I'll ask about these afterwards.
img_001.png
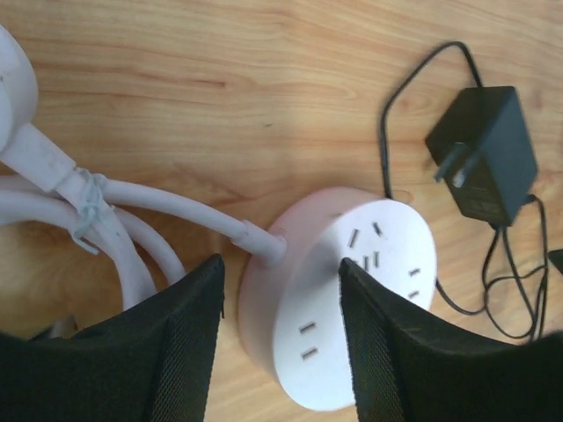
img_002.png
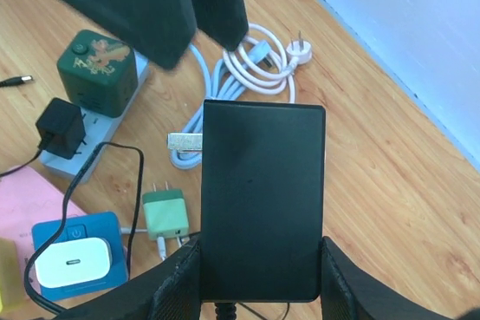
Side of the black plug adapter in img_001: right.
